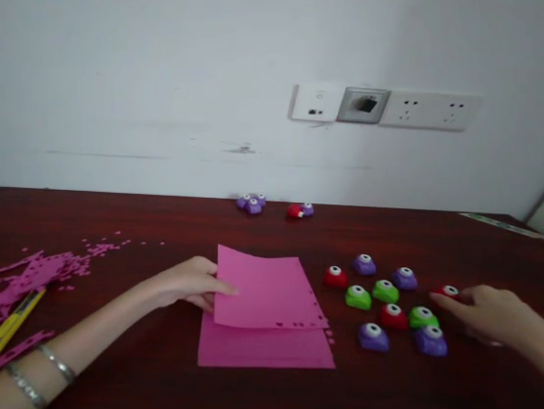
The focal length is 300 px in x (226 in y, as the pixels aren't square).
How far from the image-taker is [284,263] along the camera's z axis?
1.683ft

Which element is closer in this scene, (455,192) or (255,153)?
(255,153)

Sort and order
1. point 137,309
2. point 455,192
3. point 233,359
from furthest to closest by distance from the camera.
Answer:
point 455,192 → point 233,359 → point 137,309

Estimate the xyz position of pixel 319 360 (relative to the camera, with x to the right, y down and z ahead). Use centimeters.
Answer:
(4.9, 22.4, 39.3)

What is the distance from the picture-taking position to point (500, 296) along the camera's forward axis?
16.04 inches

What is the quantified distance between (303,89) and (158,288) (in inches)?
18.96

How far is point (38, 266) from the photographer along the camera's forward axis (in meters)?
0.45

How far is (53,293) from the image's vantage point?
419mm

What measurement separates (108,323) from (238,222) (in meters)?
0.36

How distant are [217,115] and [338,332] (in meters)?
0.50

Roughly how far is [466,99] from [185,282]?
632 mm

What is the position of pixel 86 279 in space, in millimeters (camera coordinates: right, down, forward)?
(-281, 147, 454)

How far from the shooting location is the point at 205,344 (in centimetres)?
38.5

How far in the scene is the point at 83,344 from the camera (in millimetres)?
298

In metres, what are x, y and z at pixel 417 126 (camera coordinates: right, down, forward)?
(0.285, -0.207, 0.614)

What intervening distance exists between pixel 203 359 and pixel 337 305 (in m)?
0.20

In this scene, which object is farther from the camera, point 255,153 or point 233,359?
point 255,153

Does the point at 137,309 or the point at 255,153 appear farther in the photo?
the point at 255,153

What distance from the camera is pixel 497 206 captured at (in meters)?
0.77

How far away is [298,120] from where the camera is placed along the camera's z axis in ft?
1.89

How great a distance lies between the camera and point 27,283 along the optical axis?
1.374ft

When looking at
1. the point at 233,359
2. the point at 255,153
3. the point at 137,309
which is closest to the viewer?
the point at 137,309

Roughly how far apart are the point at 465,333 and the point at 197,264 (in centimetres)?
35.5
